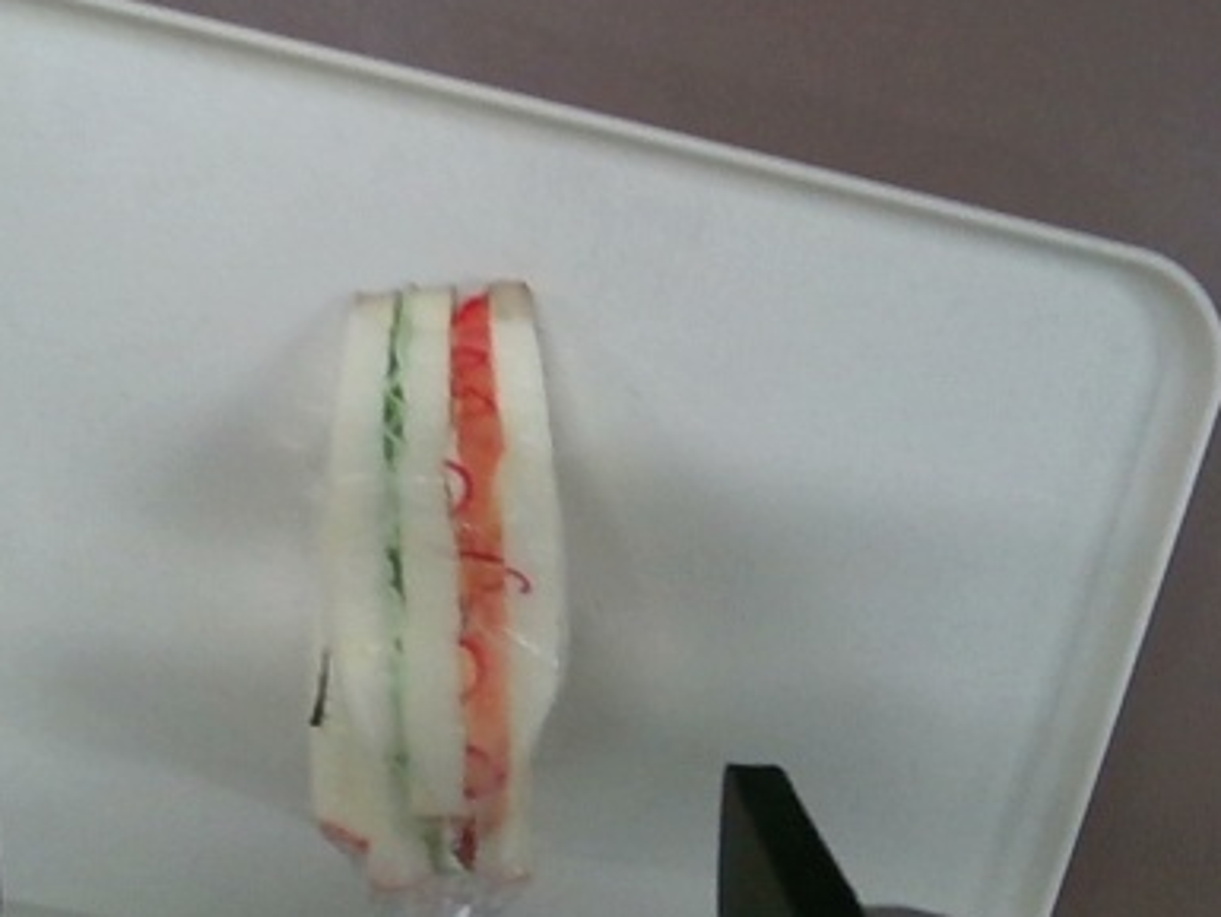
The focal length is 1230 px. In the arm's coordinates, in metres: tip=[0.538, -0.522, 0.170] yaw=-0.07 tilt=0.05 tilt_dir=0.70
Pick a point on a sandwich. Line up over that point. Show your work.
Sandwich: at (442, 575)
Spot straight below the gripper: (382, 567)
Error right in the image ≈ 0.013 m
Error up in the image ≈ -0.002 m
Image right, in the arm's axes = (cos(yaw), sin(yaw)) = (cos(-0.07), sin(-0.07)) = (0.998, -0.070)
Image up, in the arm's axes = (-sin(yaw), cos(yaw)) = (0.070, 0.998)
Move = error right × image right + error up × image up = 0.013 × (0.998, -0.070) + (-0.002) × (0.070, 0.998) = (0.013, -0.003) m
Target = tip + move = (0.538, -0.522) + (0.013, -0.003) = (0.551, -0.525) m
Length of the move = √(0.013² + (-0.003)²) = 0.013 m
Lined up before the move (within 0.02 m)? 0.013 < 0.02, so yes
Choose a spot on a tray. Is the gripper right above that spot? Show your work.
Tray: at (11, 404)
Spot straight below the gripper: (382, 567)
Error right in the image ≈ -0.097 m
Error up in the image ≈ 0.028 m
Image right, in the arm's axes = (cos(yaw), sin(yaw)) = (cos(-0.07), sin(-0.07)) = (0.998, -0.070)
Image up, in the arm's axes = (-sin(yaw), cos(yaw)) = (0.070, 0.998)
Move = error right × image right + error up × image up = -0.097 × (0.998, -0.070) + 0.028 × (0.070, 0.998) = (-0.095, 0.035) m
Target = tip + move = (0.538, -0.522) + (-0.095, 0.035) = (0.443, -0.487) m
Length of the move = √((-0.095)² + 0.035²) = 0.101 m
Lined up (within 0.02 m)? 0.101 ≥ 0.02, so no
